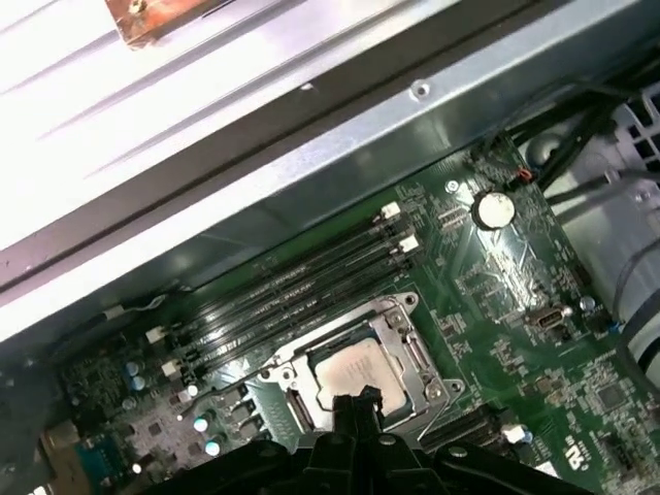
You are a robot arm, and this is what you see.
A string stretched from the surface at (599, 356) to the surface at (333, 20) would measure 0.263 meters.
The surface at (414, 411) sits 0.230 meters from the camera.
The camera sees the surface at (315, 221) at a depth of 0.236 meters.
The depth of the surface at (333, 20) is 0.265 meters.
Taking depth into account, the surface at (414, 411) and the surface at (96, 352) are 0.193 meters apart.
